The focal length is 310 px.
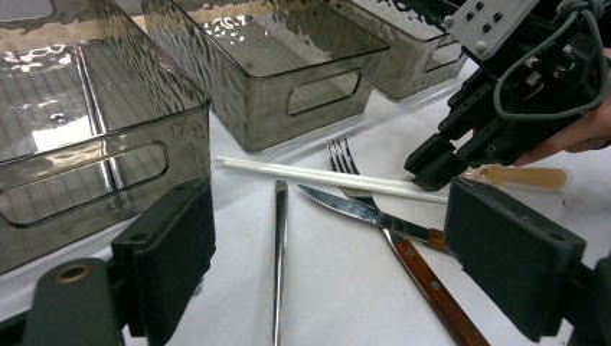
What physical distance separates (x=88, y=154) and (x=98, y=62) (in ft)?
0.736

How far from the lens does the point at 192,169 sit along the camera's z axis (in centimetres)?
22.2

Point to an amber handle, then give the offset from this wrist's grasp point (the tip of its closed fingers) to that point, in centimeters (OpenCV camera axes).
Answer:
(522, 176), offset (20.1, -0.5, 18.8)

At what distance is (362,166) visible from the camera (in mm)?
289

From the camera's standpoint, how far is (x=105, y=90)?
0.298 m

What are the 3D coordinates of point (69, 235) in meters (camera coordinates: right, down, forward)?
(-0.144, 0.038, 0.189)

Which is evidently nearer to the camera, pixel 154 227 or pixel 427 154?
pixel 154 227

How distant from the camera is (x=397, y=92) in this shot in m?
0.366

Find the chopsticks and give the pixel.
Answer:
(310,173)

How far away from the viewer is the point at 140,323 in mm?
67

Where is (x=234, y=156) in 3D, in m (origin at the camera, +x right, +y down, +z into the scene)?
(-0.062, -0.015, 0.272)

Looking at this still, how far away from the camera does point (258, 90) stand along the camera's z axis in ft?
0.746

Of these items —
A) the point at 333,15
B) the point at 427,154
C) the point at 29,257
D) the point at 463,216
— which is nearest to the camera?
the point at 463,216

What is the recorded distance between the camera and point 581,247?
2.42 inches

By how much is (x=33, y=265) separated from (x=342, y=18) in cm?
32.8

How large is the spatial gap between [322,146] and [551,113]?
0.569 ft

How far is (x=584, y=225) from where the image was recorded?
0.930ft

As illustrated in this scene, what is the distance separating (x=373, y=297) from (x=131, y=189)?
17.1cm

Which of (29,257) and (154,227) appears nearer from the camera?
(154,227)
